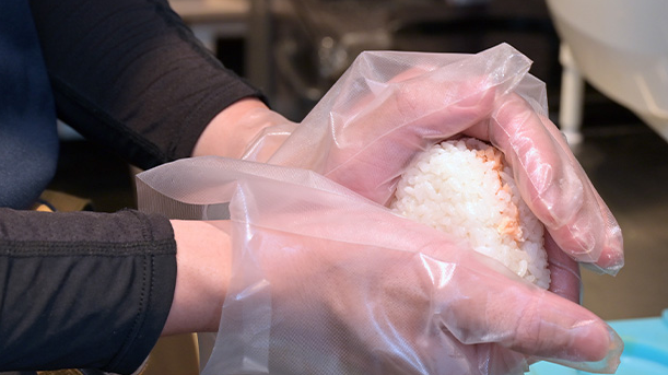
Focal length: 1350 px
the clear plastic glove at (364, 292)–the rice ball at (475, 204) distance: 7.3 cm
